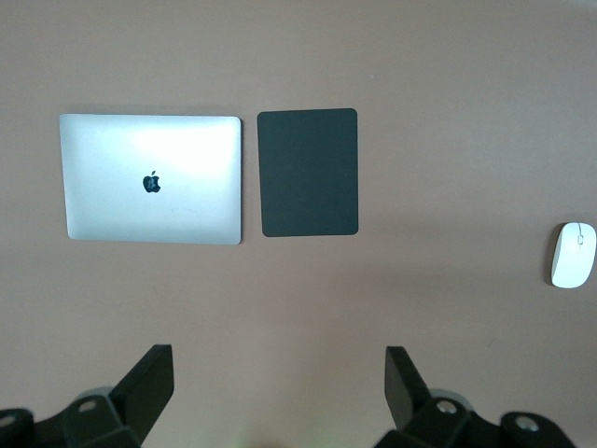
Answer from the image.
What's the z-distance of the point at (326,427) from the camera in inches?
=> 26.6 in.
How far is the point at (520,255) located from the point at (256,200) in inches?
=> 18.2 in.
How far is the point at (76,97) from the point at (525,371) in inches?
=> 36.1 in.
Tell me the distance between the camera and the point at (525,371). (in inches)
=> 25.6 in.
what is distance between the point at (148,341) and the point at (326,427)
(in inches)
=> 14.5 in.
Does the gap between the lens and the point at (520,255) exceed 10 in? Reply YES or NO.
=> YES.
